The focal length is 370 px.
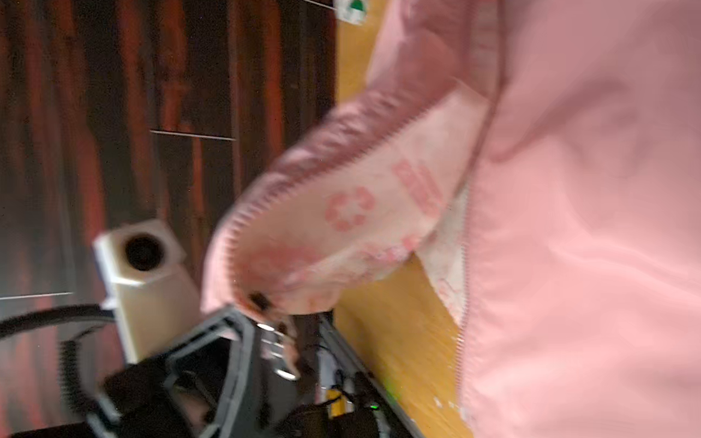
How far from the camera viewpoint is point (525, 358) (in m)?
0.234

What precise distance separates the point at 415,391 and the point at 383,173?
0.905 ft

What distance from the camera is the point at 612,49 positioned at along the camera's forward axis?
0.166 meters

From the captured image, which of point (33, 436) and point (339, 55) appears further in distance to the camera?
point (339, 55)

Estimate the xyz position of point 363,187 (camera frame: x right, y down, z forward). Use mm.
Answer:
(9, -17, 223)

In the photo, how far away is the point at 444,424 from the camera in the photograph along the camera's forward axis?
0.342 meters

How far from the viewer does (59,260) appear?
24.33 inches

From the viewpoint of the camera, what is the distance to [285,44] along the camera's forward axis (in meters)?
0.691

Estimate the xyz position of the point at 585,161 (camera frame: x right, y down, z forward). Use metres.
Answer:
(0.123, -0.029, 0.176)

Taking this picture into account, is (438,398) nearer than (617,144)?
No

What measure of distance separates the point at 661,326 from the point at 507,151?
129 mm

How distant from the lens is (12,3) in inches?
22.84

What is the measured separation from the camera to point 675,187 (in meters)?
0.137

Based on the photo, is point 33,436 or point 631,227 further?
point 33,436

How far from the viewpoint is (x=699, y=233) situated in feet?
0.426

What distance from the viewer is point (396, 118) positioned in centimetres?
21.5

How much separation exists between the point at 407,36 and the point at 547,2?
86 mm

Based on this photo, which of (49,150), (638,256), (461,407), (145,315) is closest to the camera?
(638,256)

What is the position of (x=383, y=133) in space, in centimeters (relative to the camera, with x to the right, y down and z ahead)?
(2.0, -4.4, 21.3)

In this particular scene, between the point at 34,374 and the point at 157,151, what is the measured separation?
355 mm

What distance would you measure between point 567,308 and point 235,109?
610 millimetres

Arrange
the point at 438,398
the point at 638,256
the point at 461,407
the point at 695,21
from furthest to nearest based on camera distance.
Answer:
the point at 438,398 → the point at 461,407 → the point at 638,256 → the point at 695,21

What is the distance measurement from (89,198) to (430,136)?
580mm
